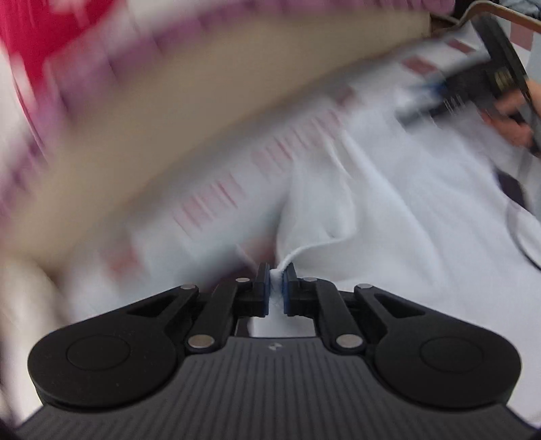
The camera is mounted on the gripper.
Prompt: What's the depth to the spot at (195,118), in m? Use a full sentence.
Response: The spot at (195,118) is at a depth of 0.312 meters.

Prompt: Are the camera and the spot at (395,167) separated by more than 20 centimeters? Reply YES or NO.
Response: YES

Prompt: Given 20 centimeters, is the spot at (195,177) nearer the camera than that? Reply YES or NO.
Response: NO

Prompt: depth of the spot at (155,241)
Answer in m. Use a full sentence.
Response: The spot at (155,241) is at a depth of 0.296 meters.

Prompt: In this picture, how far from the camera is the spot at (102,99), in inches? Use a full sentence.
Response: In camera coordinates, the spot at (102,99) has a depth of 8.7 inches.

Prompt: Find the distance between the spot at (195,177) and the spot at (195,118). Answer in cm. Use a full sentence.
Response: From the spot at (195,177) to the spot at (195,118) it is 8.0 centimeters.

